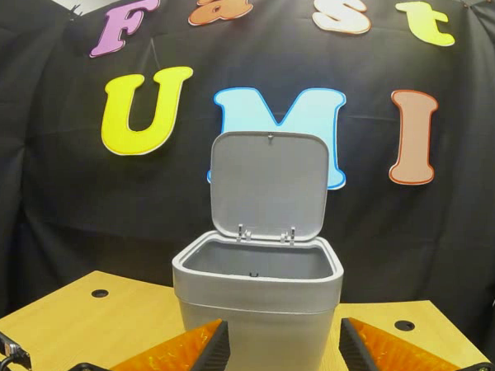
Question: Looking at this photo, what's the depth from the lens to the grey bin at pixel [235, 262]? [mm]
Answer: 448

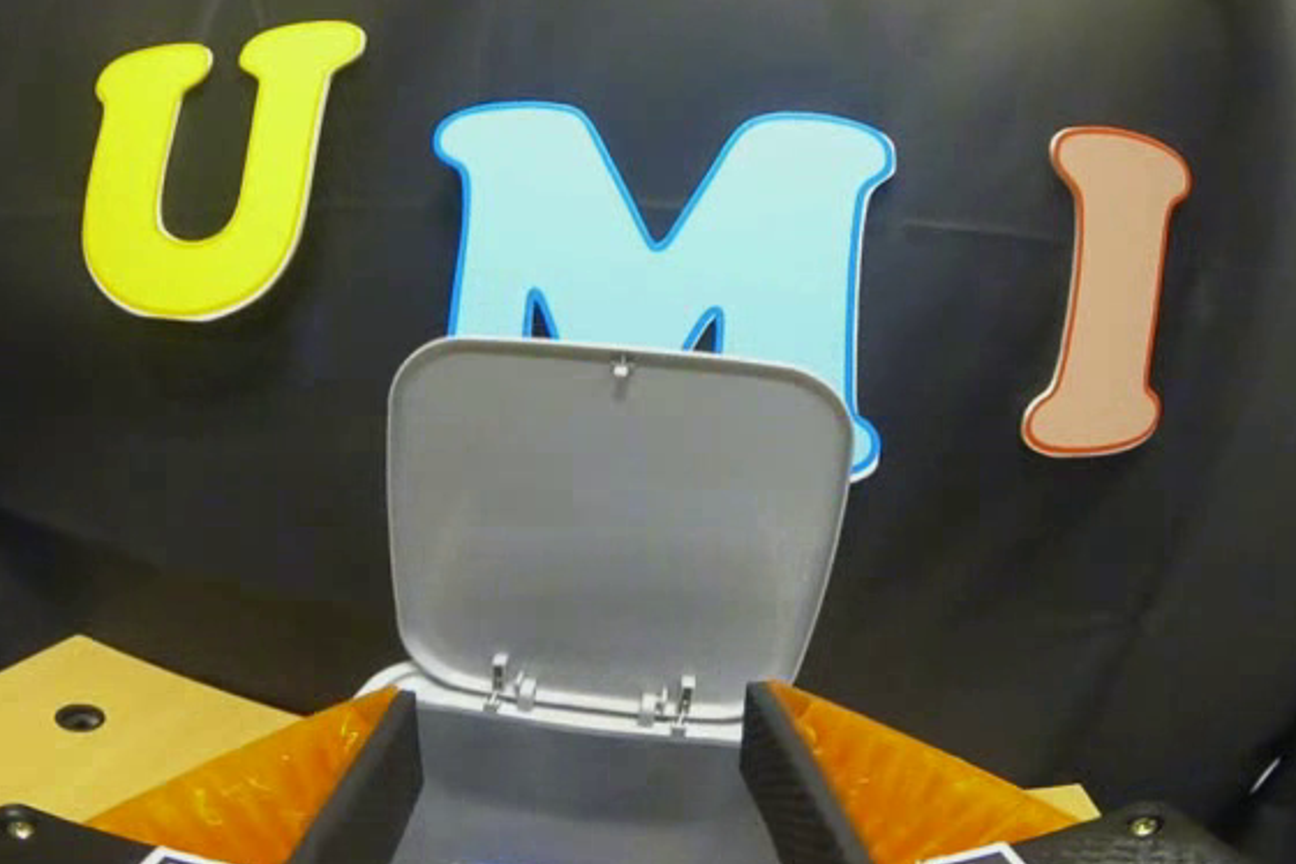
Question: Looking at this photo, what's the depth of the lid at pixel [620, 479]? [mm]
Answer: 295

